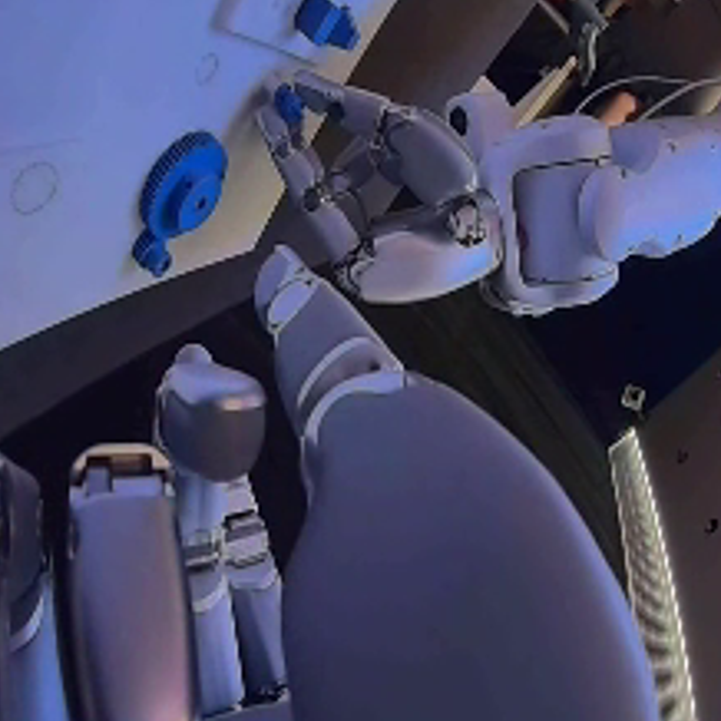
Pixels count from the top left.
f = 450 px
How far is pixel [666, 596] from me, looking through this camera?
[1] 179.1 cm
[2] 365.0 cm
[3] 255.7 cm
[1] 179.1 cm
Tell me the distance from the camera to pixel [286, 14].
[1] 22.5 cm
[2] 5.1 cm
[3] 13.7 cm
[4] 8.3 cm
[1] 22.5 cm
Less than 350 cm from the camera: is that where pixel [610, 421] is?
[1] No
[2] Yes
[2] Yes
Estimate depth: pixel [464, 77].
[1] 61.6 cm
[2] 29.3 cm
[1] 61.6 cm
Pixel [97, 365] to pixel [233, 133], how far?
[1] 11.5 cm
[2] 7.2 cm
[3] 4.5 cm
[4] 18.2 cm
[4] 18.2 cm
